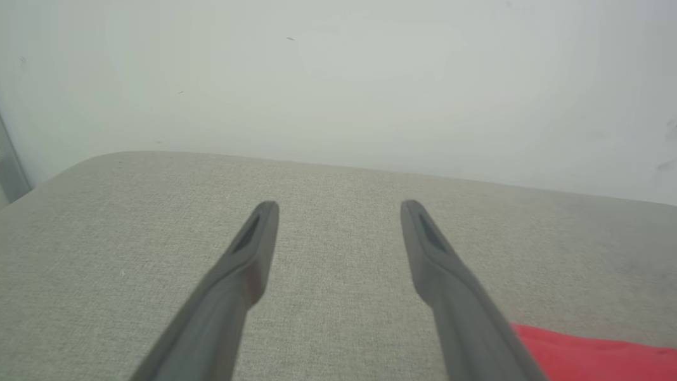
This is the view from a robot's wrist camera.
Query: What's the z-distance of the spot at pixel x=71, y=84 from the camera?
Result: 0.623 metres
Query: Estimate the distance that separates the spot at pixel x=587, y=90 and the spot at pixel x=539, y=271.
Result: 0.482 metres
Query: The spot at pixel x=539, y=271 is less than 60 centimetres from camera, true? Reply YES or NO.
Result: YES
